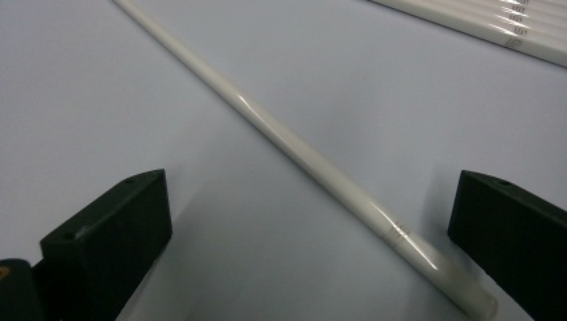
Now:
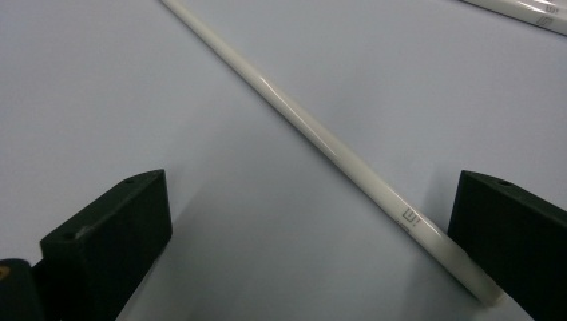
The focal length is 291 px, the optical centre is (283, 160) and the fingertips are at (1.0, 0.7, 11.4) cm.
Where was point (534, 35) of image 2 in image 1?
[503, 56]
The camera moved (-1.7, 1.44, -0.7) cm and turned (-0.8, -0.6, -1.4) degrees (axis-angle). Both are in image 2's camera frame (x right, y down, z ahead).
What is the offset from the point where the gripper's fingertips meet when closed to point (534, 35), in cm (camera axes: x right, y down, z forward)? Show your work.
Match in image 1: (503, 56)
Lens distortion: small
With the camera's turn undone = (503, 56) rotated by (0.8, 0.6, 1.4) degrees = (512, 56)
Shift in x = 512 - 534 = -22 px
Pixels from centre = 512 - 283 = 229 px
Depth = (focal length * move right - pixels from centre * move ahead) / shift = (291 * (-1.7) - 229 * (-0.7)) / (-22) = (-494.7 - (-160.3)) / (-22) = -334.4 / (-22) = 15.2 cm
Right of the camera = (x - centre x) * depth / focal length = (534 - 283) * 15.2 / 291 = 13.1 cm
Down from the camera = (y - centre y) * depth / focal length = (35 - 160) * 15.2 / 291 = -6.5 cm
From the fingertips = (right, down, depth) - fingertips = (13.1, -6.5, 15.2) - (1.0, 0.7, 11.4) = (12.1, -7.2, 3.8) cm
Between the fingers? no
